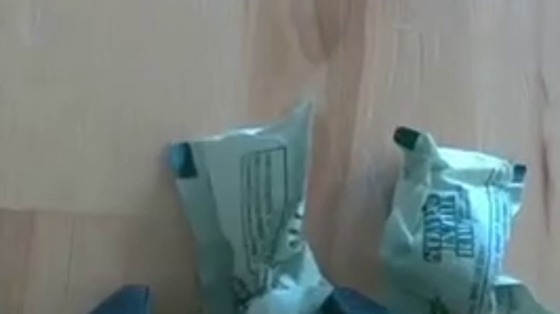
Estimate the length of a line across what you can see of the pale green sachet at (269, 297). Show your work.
Physical size ≈ 2.0 cm
Endpoints: (204, 306), (332, 290)
Apparent size = √((332 − 204)² + (306 − 290)²) = 129 px
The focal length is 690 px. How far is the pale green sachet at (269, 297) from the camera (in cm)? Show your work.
Distance = focal length × physical size ÷ apparent size = 690 × 2.0 ÷ 129 = 10.7 cm
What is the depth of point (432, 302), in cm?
10.4
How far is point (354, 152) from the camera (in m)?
0.12
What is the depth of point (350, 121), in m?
0.12
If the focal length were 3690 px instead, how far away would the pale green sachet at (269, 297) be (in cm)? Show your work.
Distance = focal length × physical size ÷ apparent size = 3690 × 2.0 ÷ 129 = 57.2 cm
